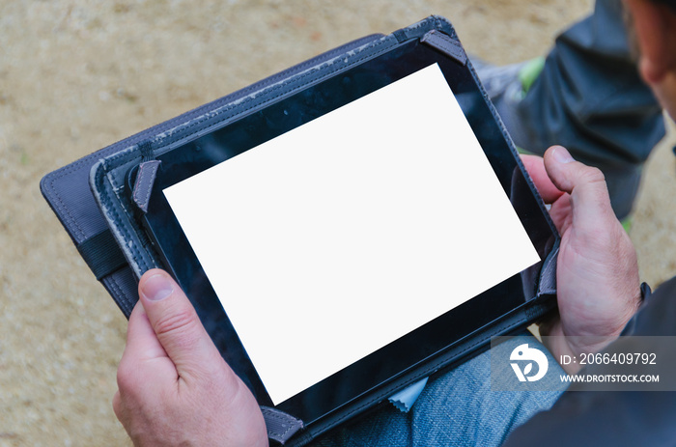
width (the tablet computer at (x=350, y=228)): 24.5 centimetres
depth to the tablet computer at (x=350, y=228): 61.4 centimetres
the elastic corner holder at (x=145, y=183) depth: 57.2 centimetres
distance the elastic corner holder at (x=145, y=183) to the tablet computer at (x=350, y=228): 14.2 centimetres
